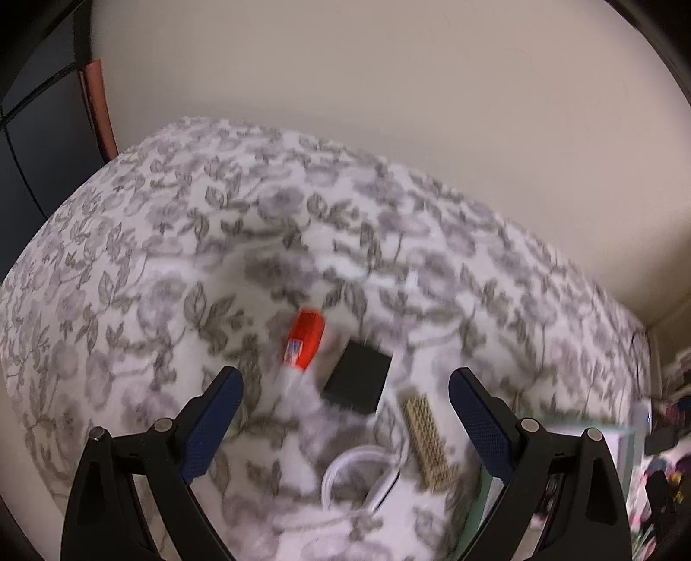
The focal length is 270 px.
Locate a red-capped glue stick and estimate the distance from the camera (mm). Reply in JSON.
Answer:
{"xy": [305, 341], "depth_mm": 207}

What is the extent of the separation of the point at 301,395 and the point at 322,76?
1.616 ft

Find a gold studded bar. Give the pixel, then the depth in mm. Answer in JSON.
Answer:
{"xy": [426, 438], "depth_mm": 181}

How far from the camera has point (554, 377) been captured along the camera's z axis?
22.5cm

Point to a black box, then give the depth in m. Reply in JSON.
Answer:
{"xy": [357, 378], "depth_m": 0.188}

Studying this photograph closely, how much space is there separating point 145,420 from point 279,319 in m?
0.162

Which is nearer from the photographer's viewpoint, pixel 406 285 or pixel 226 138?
pixel 406 285

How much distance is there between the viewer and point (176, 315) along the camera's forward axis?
222 millimetres

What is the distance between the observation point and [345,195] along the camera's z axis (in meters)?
0.337

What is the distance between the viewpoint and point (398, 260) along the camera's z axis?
285 millimetres

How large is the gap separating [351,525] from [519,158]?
49.8 cm

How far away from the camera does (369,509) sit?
0.445 ft

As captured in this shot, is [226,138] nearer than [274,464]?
No

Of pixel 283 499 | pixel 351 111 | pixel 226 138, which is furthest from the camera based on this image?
pixel 226 138

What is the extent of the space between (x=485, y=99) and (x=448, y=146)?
106 millimetres

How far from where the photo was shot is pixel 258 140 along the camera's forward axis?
41.0cm

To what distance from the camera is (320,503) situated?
157mm

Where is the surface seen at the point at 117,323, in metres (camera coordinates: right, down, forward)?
(-0.243, 0.029, 0.206)

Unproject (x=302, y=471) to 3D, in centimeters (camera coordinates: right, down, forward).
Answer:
(-3.2, 13.4, 17.0)

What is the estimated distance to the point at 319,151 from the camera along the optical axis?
1.307 ft

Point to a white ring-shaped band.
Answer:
(361,477)
